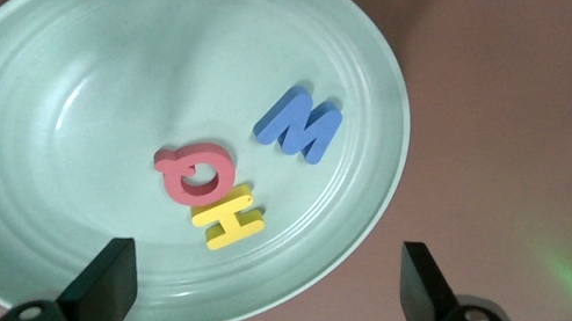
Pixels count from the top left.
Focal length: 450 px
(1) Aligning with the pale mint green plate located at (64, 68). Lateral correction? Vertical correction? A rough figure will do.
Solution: left 0.08 m; up 0.07 m
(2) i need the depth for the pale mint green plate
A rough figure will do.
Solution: about 0.17 m
